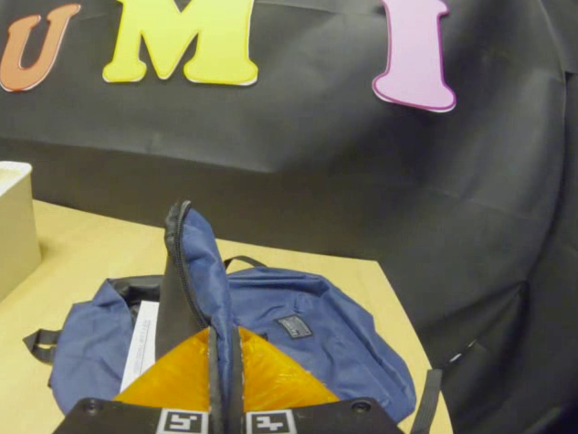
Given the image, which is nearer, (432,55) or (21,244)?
(21,244)

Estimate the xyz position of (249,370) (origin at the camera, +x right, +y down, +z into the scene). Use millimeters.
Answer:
(-12, 66, 100)

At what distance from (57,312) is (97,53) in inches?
24.13

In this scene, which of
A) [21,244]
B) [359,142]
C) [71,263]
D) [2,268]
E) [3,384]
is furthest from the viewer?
[359,142]

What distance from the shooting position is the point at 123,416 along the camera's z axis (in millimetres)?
54

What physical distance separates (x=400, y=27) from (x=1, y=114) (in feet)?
3.399

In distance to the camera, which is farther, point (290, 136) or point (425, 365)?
point (290, 136)

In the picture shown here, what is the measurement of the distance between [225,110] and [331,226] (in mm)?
329

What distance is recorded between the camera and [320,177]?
0.562m

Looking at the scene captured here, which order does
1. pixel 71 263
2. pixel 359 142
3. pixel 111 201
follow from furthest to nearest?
pixel 111 201, pixel 359 142, pixel 71 263

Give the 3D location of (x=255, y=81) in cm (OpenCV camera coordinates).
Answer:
(-4.9, -28.2, 50.0)

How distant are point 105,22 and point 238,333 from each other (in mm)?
749

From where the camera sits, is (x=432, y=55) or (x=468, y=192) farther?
(x=468, y=192)

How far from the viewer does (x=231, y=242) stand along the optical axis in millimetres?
645

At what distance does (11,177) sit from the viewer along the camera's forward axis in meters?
0.316

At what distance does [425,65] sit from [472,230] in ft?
1.247

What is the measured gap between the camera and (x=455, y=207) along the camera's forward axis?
0.552 metres

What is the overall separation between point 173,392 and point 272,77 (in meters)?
0.548

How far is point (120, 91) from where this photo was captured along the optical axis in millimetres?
512

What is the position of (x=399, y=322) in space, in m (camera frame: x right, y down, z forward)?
(0.199, 0.196, 0.462)

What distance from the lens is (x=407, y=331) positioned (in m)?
0.439

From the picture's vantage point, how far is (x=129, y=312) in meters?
0.316

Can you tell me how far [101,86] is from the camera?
1.654ft
